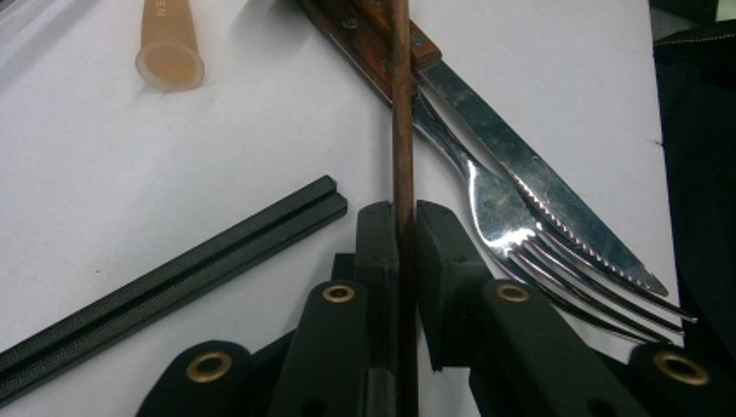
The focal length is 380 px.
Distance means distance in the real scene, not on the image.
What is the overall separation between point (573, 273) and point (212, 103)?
0.13 metres

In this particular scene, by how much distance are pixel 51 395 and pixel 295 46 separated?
5.35 inches

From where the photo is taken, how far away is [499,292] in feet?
0.22

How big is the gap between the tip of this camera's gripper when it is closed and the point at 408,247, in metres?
0.02

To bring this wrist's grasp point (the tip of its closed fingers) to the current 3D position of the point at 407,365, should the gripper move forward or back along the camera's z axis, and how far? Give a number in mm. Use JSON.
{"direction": "back", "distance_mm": 30}

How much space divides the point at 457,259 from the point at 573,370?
0.03 metres

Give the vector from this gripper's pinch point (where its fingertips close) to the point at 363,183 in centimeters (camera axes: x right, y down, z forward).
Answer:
(-1.1, -1.6, 1.0)

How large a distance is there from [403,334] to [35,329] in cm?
9.6

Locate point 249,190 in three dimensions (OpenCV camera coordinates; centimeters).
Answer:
(-3.8, -0.6, 12.1)

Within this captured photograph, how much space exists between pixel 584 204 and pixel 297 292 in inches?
3.70

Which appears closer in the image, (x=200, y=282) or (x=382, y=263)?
(x=382, y=263)

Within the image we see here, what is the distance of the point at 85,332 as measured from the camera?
9.6 centimetres

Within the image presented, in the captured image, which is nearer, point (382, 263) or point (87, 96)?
point (382, 263)

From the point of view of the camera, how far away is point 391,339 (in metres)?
0.08

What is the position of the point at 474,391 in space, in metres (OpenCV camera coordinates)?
(0.020, 0.034, 0.071)

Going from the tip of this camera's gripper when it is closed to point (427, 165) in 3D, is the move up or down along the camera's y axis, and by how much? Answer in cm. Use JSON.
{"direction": "up", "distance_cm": 2.2}

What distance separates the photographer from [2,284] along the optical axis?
103mm

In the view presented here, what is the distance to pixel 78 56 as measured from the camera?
0.14 meters

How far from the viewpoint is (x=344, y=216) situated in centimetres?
11.9

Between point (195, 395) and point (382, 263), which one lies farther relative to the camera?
point (382, 263)

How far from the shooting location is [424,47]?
0.14 metres

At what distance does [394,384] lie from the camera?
81 mm

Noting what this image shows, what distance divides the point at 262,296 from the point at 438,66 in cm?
10.4

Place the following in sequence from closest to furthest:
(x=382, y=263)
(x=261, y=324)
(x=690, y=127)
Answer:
1. (x=382, y=263)
2. (x=261, y=324)
3. (x=690, y=127)

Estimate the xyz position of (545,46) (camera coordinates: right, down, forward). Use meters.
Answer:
(0.078, -0.071, 0.163)

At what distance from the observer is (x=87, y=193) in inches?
4.60

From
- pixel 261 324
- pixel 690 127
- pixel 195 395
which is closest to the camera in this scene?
pixel 195 395
